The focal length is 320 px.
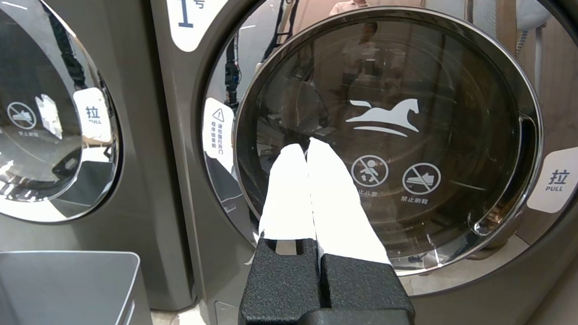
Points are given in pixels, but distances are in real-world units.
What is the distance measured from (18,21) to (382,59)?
0.56 m

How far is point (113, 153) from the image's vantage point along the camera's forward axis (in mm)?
596

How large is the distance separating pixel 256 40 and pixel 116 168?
387 mm

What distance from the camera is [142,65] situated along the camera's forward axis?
0.52m

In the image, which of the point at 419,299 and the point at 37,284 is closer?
the point at 419,299

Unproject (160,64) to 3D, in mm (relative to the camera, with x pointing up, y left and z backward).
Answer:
(164, 216, -537)

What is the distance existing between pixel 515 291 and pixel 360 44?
0.51m

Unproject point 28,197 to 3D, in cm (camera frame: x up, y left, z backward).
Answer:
(-7.7, 56.8, -68.5)

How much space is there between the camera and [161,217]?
2.261 feet

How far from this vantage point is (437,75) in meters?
0.41

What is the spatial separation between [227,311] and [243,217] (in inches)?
12.49

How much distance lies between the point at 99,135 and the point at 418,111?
53.5 cm

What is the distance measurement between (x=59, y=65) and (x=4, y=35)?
0.331 feet

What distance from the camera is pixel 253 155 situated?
0.51 m

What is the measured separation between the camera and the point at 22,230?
767 millimetres

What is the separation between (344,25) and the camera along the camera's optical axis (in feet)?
1.30

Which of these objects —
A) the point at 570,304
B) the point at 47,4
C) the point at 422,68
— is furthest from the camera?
the point at 570,304

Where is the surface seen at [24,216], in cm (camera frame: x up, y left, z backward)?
(-12.3, 60.1, -71.2)

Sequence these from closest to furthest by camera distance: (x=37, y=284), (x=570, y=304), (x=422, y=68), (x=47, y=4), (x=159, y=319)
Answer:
(x=422, y=68) < (x=47, y=4) < (x=570, y=304) < (x=37, y=284) < (x=159, y=319)

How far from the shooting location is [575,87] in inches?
15.08

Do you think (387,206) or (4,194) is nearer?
(387,206)

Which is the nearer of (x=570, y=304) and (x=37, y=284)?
(x=570, y=304)

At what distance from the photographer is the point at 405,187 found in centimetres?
48.6
